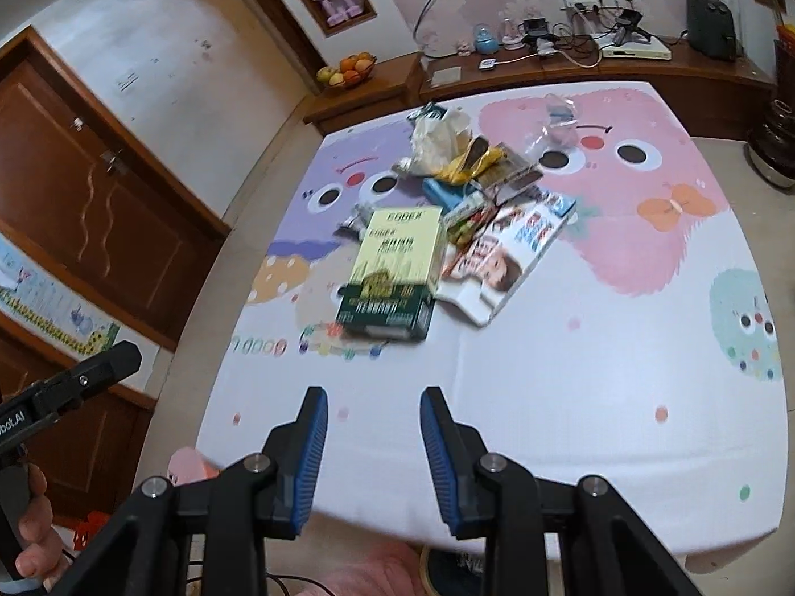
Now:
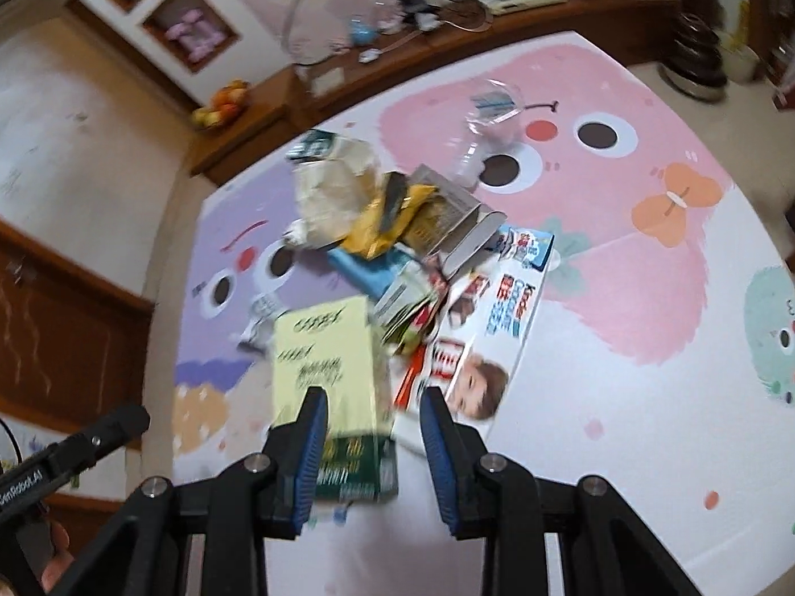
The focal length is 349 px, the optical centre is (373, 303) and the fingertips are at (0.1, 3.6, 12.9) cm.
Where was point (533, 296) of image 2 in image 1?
[551, 231]
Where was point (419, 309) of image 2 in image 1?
[475, 212]
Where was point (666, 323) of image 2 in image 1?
[643, 274]
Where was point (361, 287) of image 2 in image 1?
[440, 203]
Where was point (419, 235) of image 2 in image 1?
[487, 179]
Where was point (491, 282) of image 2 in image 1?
[525, 214]
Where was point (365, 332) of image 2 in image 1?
[435, 228]
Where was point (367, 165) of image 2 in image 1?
[465, 130]
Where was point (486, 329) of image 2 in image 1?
[514, 237]
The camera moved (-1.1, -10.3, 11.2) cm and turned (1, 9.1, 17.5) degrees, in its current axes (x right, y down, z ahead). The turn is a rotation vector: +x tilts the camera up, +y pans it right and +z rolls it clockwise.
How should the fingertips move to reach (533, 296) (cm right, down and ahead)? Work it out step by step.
In image 1: (551, 231)
Lens distortion: too large to triangulate
Estimated depth ≈ 21.8 cm
Right of the camera ≈ 10.8 cm
Down from the camera ≈ -0.5 cm
Offset = (right, down, depth) - fingertips = (10.8, -0.5, 21.8) - (0.1, 3.6, 12.9) = (10.7, -4.1, 8.9) cm
Between the fingers? no
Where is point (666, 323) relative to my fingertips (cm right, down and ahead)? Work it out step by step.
In image 1: (643, 274)
Lens distortion: too large to triangulate
Estimated depth ≈ 17.5 cm
Right of the camera ≈ 19.9 cm
Down from the camera ≈ 1.3 cm
Offset = (right, down, depth) - fingertips = (19.9, 1.3, 17.5) - (0.1, 3.6, 12.9) = (19.8, -2.3, 4.6) cm
Between the fingers? no
